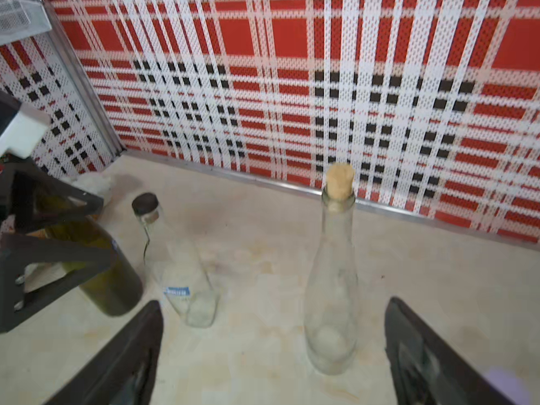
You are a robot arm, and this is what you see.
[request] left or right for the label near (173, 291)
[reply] left
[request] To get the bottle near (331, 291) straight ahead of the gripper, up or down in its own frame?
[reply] down
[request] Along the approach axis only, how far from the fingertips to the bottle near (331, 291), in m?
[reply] 0.149 m
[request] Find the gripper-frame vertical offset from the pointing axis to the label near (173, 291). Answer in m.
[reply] 0.247 m down
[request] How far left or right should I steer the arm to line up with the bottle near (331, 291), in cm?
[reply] 6.6 cm to the right
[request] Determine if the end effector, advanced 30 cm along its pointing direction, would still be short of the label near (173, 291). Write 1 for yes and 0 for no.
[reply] 0
